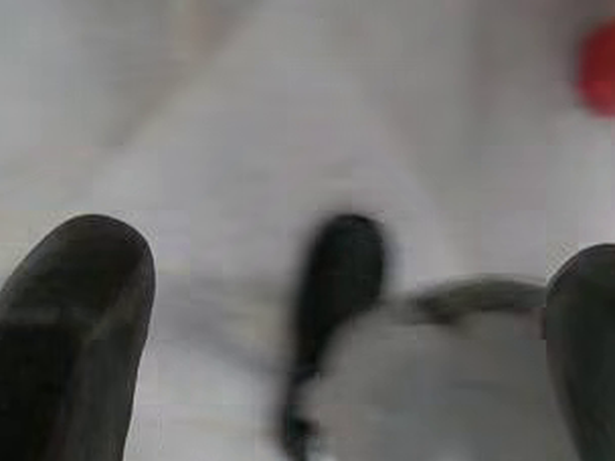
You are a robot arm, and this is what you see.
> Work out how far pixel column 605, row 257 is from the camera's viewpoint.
Pixel column 605, row 257 sits about 10.3 cm away.
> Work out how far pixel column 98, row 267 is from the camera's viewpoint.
Pixel column 98, row 267 sits about 9.0 cm away.
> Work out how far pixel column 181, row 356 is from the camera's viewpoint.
Pixel column 181, row 356 sits about 61.6 cm away.
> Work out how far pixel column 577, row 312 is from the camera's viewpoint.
Pixel column 577, row 312 sits about 9.7 cm away.
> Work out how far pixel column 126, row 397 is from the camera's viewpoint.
Pixel column 126, row 397 sits about 9.8 cm away.
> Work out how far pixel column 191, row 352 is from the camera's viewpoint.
Pixel column 191, row 352 sits about 61.7 cm away.
